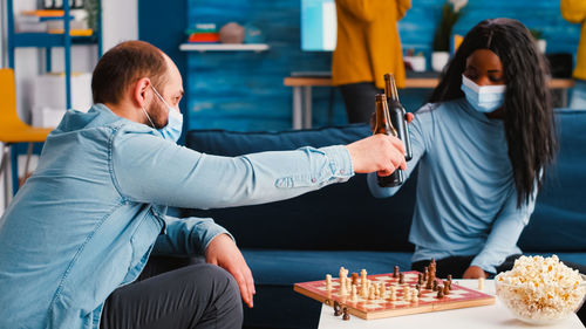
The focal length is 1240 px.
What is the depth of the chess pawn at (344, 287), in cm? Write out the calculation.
Edge pixels: (344, 277), (344, 296)
Real span ≈ 4.1 cm
Span in the image = 296 − 277 = 19 px
Distance from the camera = focal length × real span / span in the image = 1240 × 4.1 / 19 = 267.6 cm
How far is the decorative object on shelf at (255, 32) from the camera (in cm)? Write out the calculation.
Edge pixels: (244, 38), (264, 38)
Real span ≈ 12.6 cm
Span in the image = 264 − 244 = 20 px
Distance from the camera = focal length × real span / span in the image = 1240 × 12.6 / 20 = 781.2 cm
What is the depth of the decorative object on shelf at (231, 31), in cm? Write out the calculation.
Edge pixels: (218, 33), (244, 33)
Real span ≈ 15.5 cm
Span in the image = 244 − 218 = 26 px
Distance from the camera = focal length × real span / span in the image = 1240 × 15.5 / 26 = 739.2 cm
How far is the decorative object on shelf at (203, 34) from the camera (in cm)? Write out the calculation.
Edge pixels: (187, 33), (218, 32)
Real span ≈ 18.8 cm
Span in the image = √((218 − 187)² + (33 − 32)²) = 31 px
Distance from the camera = focal length × real span / span in the image = 1240 × 18.8 / 31 = 752.0 cm
